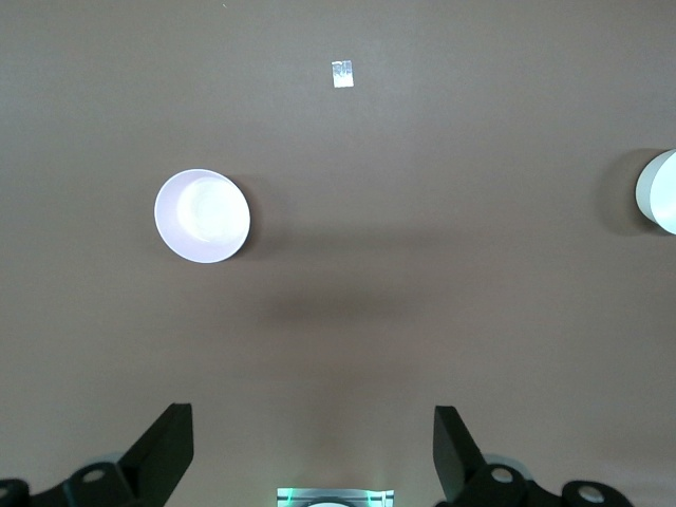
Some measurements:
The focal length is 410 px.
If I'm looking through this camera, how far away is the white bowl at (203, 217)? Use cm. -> ~55.6 cm
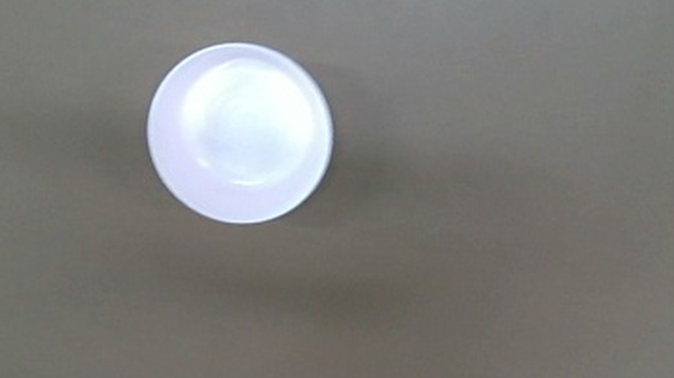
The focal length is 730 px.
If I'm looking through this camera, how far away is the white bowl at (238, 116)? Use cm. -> ~51.4 cm
